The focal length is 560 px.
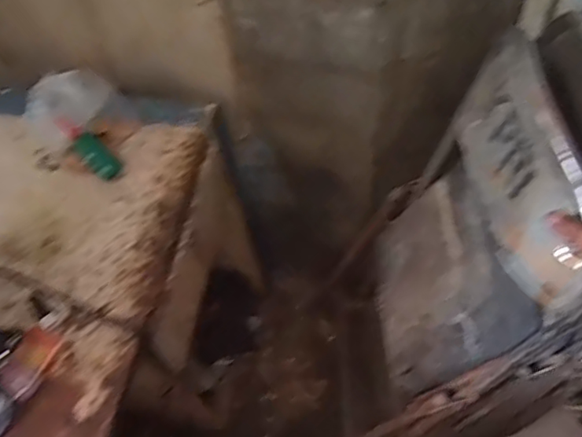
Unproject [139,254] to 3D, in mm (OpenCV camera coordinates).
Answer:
(-220, 52, 820)

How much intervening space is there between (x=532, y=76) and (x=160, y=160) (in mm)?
552

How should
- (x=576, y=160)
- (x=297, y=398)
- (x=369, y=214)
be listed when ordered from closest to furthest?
(x=576, y=160) < (x=369, y=214) < (x=297, y=398)

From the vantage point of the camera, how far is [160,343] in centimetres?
85.1

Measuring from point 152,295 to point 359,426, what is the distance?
2.174 ft

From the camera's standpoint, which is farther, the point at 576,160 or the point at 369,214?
the point at 369,214

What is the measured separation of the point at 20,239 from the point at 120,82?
14.21 inches

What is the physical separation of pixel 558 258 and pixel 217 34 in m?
0.639

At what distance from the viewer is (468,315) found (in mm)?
881

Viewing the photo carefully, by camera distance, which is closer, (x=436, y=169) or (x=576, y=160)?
(x=576, y=160)

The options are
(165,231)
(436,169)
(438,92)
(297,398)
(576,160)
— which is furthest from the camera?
(297,398)

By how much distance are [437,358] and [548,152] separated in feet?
1.419

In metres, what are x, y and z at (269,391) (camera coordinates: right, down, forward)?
(-0.054, 0.435, 1.421)

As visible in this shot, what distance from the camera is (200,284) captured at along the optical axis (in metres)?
0.923

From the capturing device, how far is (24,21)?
99.5 cm

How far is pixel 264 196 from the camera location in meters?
1.266

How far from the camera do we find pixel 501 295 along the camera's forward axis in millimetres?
824

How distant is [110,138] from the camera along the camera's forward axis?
35.83 inches

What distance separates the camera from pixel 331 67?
94.9cm

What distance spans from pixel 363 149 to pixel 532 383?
51.1 cm

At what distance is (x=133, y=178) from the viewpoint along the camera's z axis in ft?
2.903

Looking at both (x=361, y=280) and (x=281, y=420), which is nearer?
(x=281, y=420)

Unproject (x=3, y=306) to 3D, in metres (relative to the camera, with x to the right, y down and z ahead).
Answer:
(-0.409, 0.125, 0.802)
